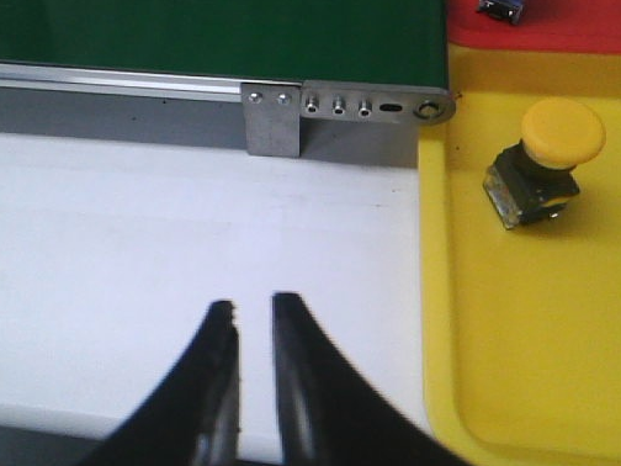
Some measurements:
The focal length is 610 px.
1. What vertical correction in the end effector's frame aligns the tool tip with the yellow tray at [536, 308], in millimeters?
105 mm down
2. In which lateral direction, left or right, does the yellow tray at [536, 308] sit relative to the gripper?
right
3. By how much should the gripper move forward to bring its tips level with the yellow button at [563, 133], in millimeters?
180 mm
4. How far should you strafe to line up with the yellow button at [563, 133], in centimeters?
14.4 cm to the right
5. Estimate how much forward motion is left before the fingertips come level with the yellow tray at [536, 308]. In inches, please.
7.0 in
